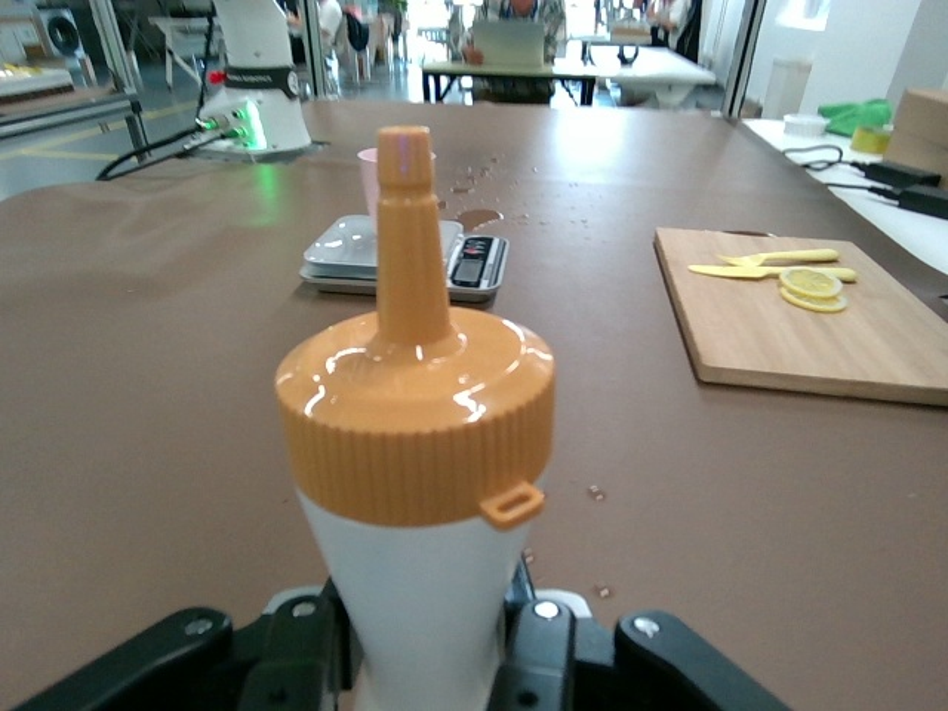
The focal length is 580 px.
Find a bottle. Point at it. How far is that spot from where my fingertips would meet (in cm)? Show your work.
Where the fingertips would meet: pixel (439, 566), depth ≈ 16.4 cm
Bottle: pixel (416, 406), depth ≈ 7.8 cm
Ahead = object depth − fingertip depth = 7.8 − 16.4 = -8.6 cm
Right of the fingertips ≈ 0.3 cm
Down from the fingertips ≈ -5.3 cm
Total distance = √(ahead² + right² + down²) = √((-8.6)² + 0.3² + (-5.3)²) = 10.1 cm
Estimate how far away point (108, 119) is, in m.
1.71
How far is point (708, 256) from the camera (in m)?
0.64
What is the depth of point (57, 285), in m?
0.58
